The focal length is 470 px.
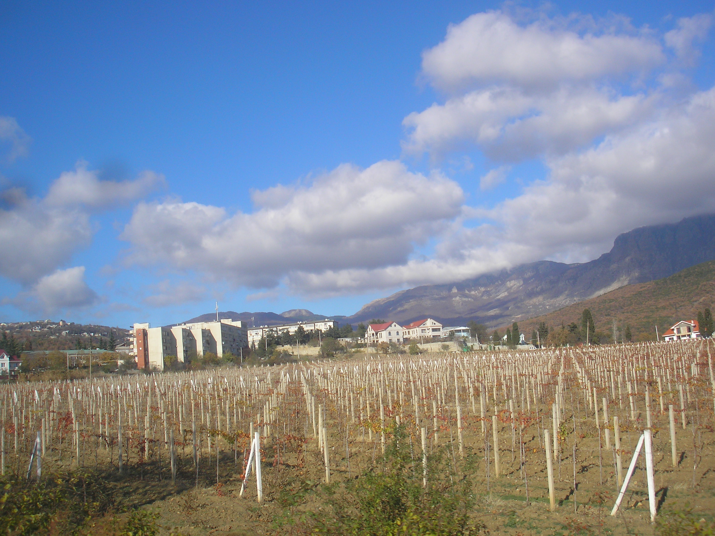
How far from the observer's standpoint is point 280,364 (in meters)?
63.0

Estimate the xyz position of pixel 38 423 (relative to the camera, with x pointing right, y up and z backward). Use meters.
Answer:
(-11.96, -5.83, -17.64)

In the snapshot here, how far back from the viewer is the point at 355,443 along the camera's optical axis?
14.7m

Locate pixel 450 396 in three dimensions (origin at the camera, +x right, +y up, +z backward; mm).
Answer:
(4397, -6064, -22203)

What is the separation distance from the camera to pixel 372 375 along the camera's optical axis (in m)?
32.1

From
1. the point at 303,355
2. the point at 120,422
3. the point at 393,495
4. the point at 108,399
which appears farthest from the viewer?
the point at 303,355

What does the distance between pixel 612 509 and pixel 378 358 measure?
4855cm

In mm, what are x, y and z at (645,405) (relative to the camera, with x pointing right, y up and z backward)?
(10211, -4873, -16688)

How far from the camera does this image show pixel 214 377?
36156 mm

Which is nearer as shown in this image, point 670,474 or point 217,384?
point 670,474

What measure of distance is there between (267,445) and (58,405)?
1718cm

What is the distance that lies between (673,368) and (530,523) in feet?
70.3

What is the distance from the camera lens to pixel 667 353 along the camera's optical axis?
3641 cm

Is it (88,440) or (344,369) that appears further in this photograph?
(344,369)

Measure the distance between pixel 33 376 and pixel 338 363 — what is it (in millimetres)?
32765

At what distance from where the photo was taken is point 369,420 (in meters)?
13.5

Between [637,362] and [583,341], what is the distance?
42002 mm

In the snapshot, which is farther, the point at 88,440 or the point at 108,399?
the point at 108,399

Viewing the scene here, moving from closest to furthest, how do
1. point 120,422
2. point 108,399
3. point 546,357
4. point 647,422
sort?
point 647,422
point 120,422
point 108,399
point 546,357

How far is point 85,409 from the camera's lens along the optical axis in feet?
72.8

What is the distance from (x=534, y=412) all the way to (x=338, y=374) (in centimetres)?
1968

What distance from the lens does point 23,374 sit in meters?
52.5

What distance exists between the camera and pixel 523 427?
13602 mm
